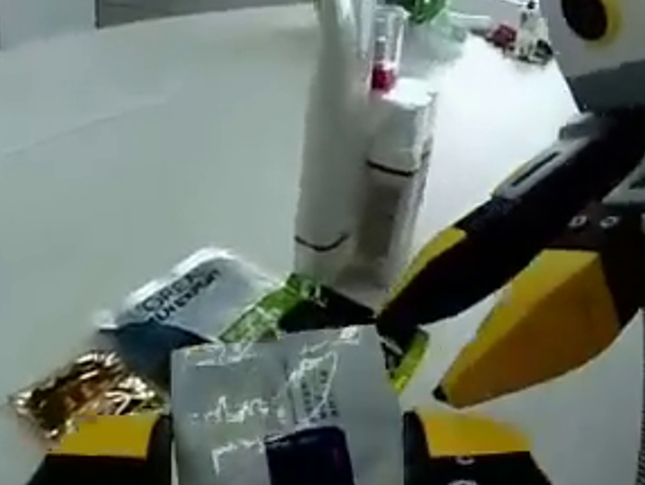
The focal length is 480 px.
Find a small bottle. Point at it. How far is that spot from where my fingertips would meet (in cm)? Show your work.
Where the fingertips would meet: pixel (278, 383), depth ~ 12.4 cm
Small bottle: pixel (395, 174), depth ~ 26.0 cm
Ahead = object depth - fingertip depth = 26.0 - 12.4 = 13.6 cm
Right of the fingertips ~ 6.2 cm
Down from the fingertips ~ -6.4 cm
Distance = sqrt(ahead**2 + right**2 + down**2) = sqrt(13.6**2 + 6.2**2 + (-6.4)**2) = 16.3 cm
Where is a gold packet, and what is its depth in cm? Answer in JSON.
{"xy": [93, 384], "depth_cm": 21.2}
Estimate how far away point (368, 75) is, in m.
0.250
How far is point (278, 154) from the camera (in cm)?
46.7
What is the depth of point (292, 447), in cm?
10.6
